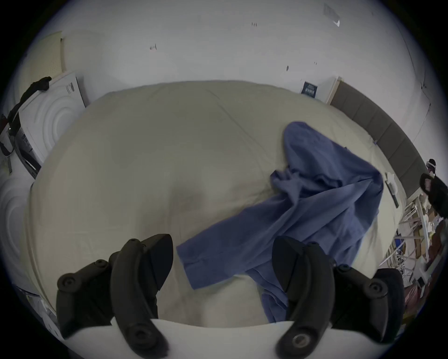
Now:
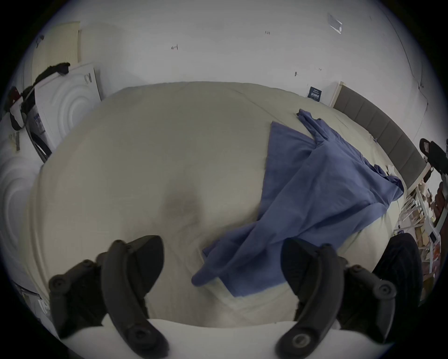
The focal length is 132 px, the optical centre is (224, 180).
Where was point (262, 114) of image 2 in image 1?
[226, 123]
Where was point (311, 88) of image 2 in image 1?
[306, 84]
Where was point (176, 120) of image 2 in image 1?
[127, 143]
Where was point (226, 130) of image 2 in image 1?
[169, 155]
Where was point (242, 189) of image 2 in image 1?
hidden
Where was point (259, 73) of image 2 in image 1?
[246, 69]
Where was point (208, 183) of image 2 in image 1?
[131, 227]
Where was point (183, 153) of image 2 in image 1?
[119, 190]
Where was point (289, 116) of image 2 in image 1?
[264, 122]
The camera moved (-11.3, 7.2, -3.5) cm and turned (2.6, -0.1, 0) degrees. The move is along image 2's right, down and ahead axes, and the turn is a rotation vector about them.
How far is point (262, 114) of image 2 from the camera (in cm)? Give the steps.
Same point in image 1: (226, 123)
Lens distortion: too large to triangulate
Depth by eye ≈ 37.5 cm
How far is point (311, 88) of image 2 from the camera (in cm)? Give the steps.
Same point in image 1: (306, 84)
Lens distortion: too large to triangulate
Depth by eye ≈ 89.2 cm
